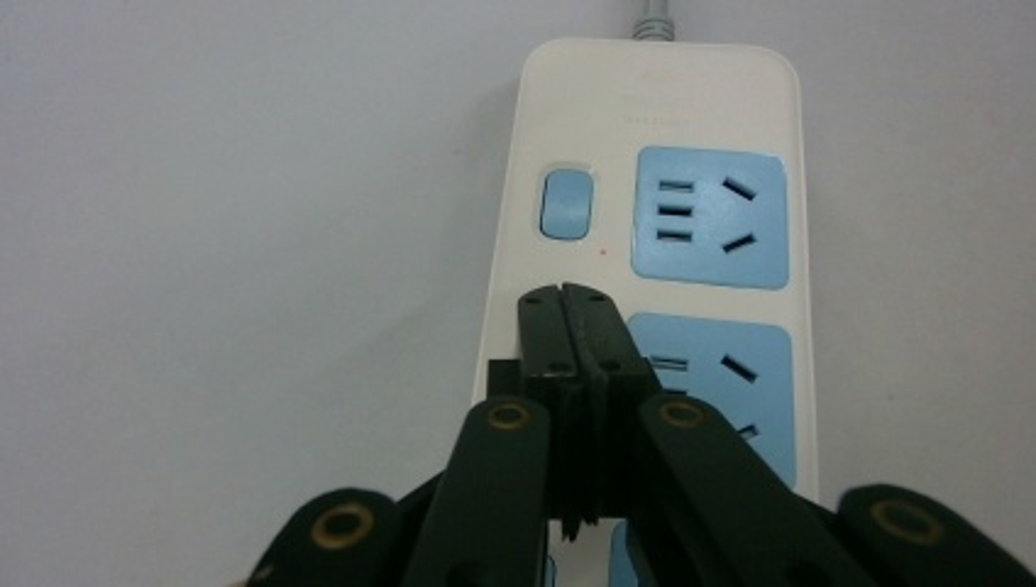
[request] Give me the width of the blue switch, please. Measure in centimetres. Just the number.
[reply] 1.1
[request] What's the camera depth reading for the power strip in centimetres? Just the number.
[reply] 12.9
